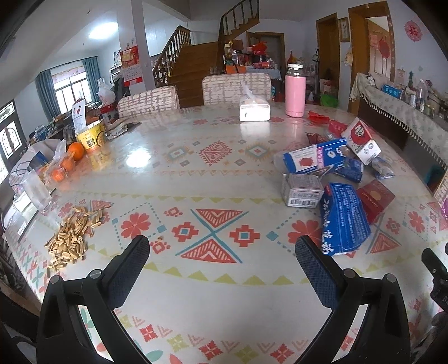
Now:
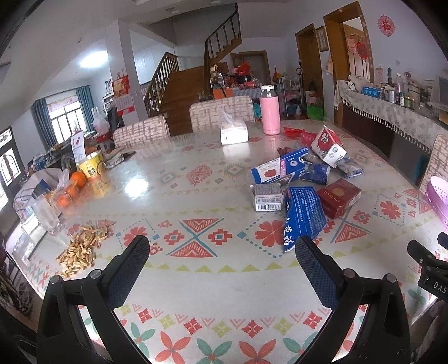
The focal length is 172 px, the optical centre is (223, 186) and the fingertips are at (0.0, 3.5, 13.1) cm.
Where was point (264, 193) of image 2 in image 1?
[302, 187]
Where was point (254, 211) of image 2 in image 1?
[285, 206]
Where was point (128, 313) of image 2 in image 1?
[127, 327]
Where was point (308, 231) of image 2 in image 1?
[349, 239]
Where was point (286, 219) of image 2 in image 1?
[326, 222]
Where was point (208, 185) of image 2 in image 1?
[227, 167]
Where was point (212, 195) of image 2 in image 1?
[232, 179]
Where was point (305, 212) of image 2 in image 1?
[346, 215]
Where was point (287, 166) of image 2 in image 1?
[324, 156]
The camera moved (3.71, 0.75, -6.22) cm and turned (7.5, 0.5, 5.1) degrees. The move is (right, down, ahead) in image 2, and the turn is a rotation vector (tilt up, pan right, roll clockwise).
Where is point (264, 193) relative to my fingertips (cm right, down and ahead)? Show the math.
In image 1: (302, 187)
Lens distortion: too large to triangulate
Depth ≈ 27.3 cm
Right of the camera ≈ 6.7 cm
Down from the camera ≈ 1.2 cm
Offset = (right, down, depth) - fingertips = (6.7, 1.2, 27.3) - (0.0, 3.5, 13.1) = (6.7, -2.3, 14.2) cm
Between the fingers? no
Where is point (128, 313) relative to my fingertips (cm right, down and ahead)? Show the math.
In image 1: (127, 327)
Lens distortion: too large to triangulate
Depth ≈ 15.9 cm
Right of the camera ≈ -12.9 cm
Down from the camera ≈ 17.3 cm
Offset = (right, down, depth) - fingertips = (-12.9, 17.3, 15.9) - (0.0, 3.5, 13.1) = (-12.9, 13.8, 2.8) cm
Between the fingers? no
